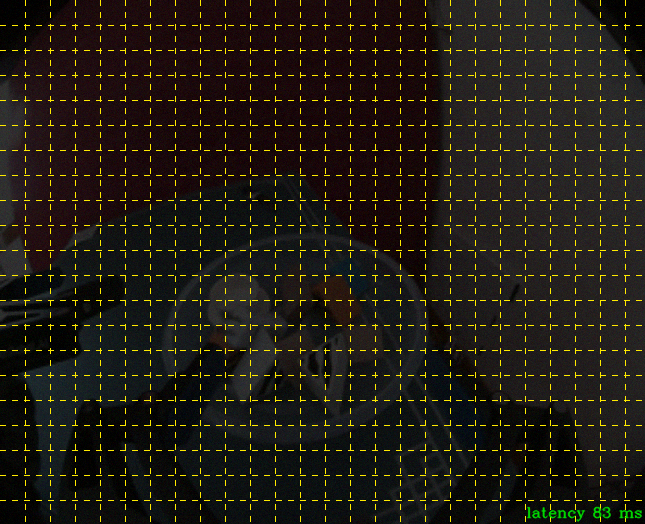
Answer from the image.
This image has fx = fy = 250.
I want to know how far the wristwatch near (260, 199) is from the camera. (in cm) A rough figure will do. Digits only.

48

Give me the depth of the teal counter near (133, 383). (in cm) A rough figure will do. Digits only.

17

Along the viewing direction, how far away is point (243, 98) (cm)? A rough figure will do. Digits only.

51

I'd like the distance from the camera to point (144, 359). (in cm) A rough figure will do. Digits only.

19

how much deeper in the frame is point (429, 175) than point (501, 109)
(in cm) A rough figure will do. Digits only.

35

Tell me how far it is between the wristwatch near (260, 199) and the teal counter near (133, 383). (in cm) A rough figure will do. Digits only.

41

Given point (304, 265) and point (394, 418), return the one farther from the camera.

point (304, 265)

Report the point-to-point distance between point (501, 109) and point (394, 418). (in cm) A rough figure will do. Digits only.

74

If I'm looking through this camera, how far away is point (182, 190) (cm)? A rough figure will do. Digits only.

60

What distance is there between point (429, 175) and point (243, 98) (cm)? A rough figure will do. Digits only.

65

